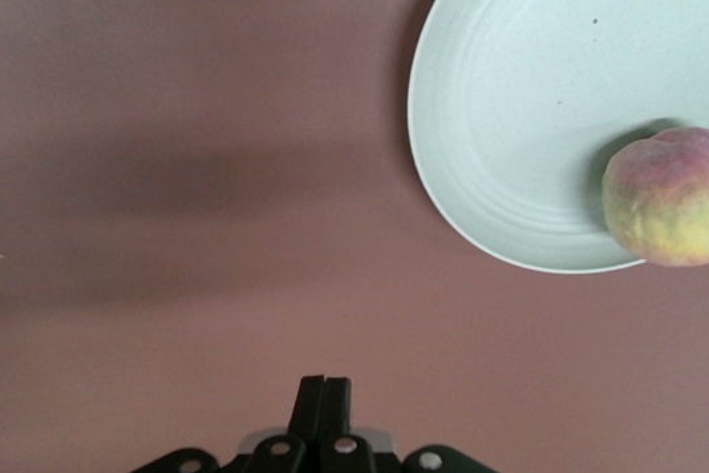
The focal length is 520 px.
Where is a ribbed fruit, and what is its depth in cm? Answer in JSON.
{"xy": [684, 197], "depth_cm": 25.9}
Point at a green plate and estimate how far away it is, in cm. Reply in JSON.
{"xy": [529, 56], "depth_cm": 28.3}
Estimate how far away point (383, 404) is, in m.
0.42
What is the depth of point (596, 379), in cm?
41.1
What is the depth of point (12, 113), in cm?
29.5
